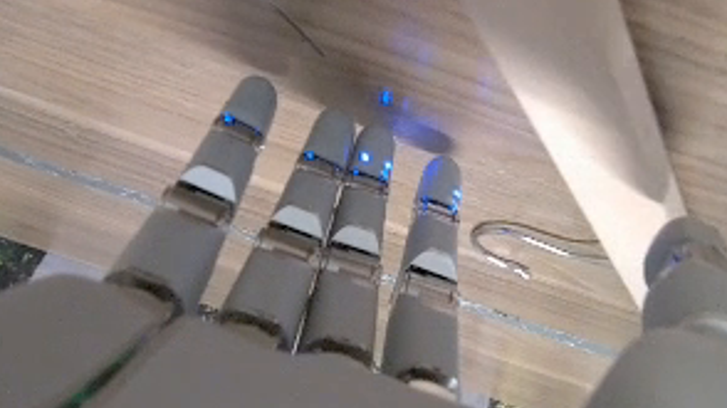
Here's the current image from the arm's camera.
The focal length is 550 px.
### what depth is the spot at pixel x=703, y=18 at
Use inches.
4.8

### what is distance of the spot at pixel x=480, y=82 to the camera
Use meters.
0.165

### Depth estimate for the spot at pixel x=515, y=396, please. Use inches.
21.2

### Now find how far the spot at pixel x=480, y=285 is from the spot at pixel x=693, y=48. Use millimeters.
195

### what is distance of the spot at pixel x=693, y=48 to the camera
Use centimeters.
12.9

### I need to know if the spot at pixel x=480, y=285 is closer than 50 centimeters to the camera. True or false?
True.

